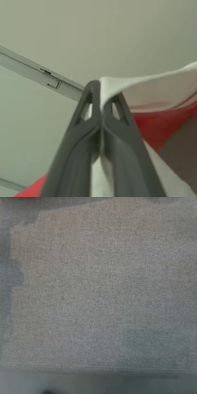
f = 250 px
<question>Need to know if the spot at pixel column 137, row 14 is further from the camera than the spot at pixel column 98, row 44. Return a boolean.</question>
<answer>false</answer>
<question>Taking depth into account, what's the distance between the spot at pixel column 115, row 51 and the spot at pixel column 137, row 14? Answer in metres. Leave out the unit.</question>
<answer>0.112</answer>
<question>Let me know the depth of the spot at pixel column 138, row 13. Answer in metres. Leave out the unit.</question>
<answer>0.492</answer>
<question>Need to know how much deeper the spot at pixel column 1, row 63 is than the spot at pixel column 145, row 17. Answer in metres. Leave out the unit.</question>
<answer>0.187</answer>
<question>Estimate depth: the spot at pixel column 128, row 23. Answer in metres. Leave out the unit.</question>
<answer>0.514</answer>
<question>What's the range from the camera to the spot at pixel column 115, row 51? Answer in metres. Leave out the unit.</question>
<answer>0.580</answer>
